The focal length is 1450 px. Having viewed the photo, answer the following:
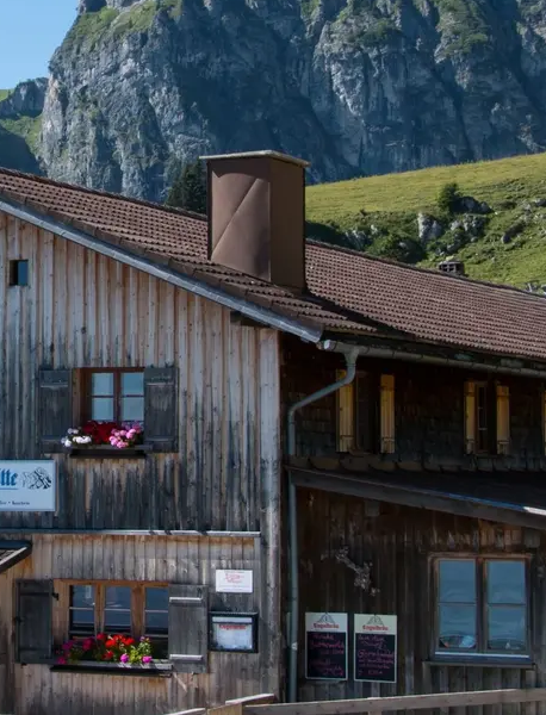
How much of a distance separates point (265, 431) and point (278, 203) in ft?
10.00

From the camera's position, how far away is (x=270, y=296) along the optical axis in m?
16.4

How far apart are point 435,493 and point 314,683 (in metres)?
2.74

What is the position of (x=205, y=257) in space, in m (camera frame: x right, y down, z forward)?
(-0.84, -1.25, 18.17)

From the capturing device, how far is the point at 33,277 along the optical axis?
59.4 feet

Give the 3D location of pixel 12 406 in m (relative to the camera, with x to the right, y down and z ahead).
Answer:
(-3.27, 0.62, 18.16)

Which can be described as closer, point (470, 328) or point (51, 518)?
point (51, 518)

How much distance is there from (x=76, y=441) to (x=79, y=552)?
1.35 m

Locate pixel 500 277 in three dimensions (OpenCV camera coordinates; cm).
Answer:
(1206, -427, 7731)

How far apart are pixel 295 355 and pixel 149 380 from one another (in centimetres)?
180

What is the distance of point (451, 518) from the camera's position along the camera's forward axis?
15982 mm

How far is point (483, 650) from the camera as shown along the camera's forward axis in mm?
15856

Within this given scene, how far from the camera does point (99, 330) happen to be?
694 inches

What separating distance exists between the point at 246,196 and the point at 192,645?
5.43m

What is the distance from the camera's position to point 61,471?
17775 mm

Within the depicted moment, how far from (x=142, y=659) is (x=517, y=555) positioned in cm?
459

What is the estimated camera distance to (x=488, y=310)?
2451 centimetres

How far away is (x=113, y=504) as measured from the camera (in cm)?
1741

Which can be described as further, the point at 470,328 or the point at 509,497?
the point at 470,328

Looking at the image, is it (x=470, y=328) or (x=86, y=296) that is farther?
(x=470, y=328)

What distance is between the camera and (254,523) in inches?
649
